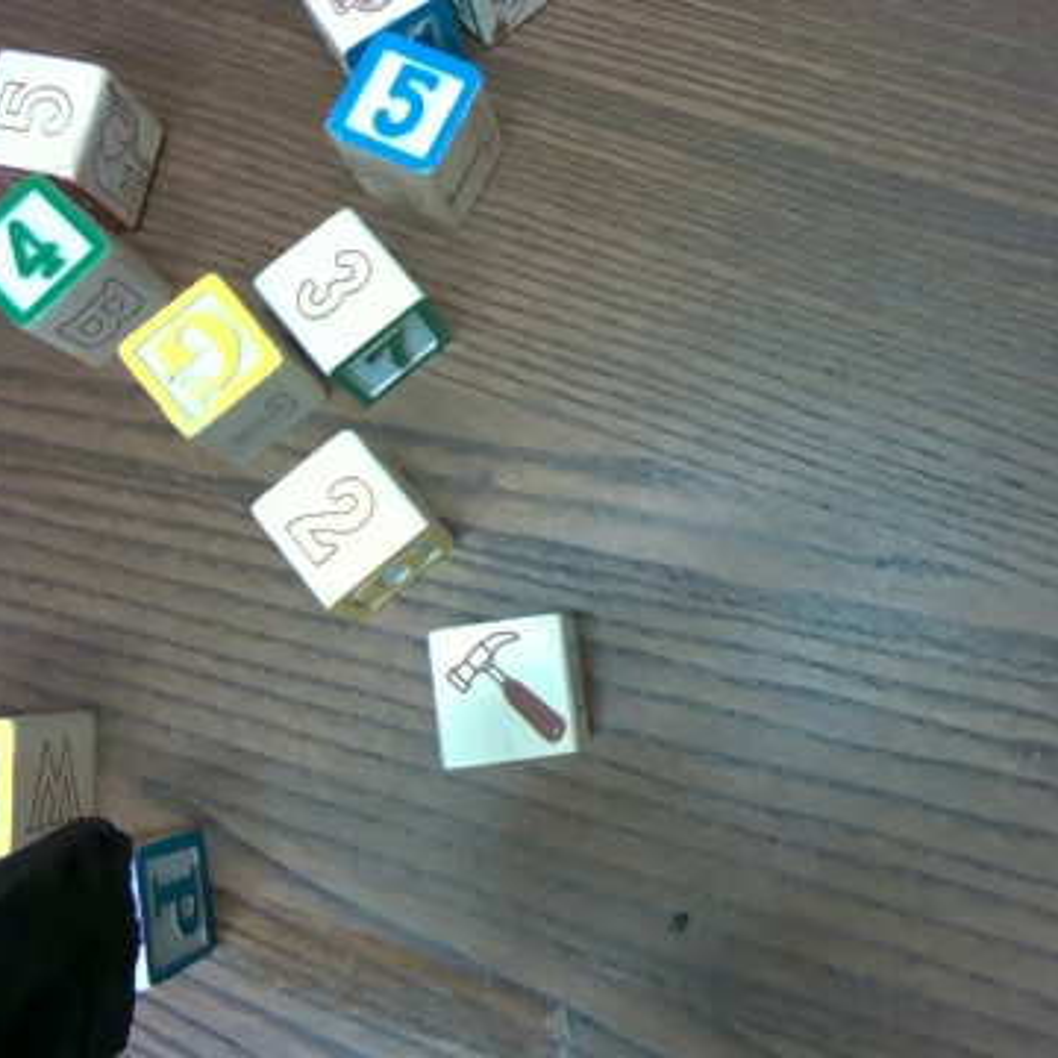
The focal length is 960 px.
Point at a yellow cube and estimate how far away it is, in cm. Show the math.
Pixel: (207, 360)
Edges: (168, 306), (279, 440)
Apparent size = sqrt((279 - 168)^2 + (440 - 306)^2) = 174 px
Actual size: about 4.0 cm
Depth = focal length * actual size / apparent size = 960 * 4.0 / 174 = 22.1 cm
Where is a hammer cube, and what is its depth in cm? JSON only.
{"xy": [509, 692], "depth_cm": 20.7}
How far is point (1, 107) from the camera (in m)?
0.23
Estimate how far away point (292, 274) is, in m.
0.22
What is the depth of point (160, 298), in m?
0.25
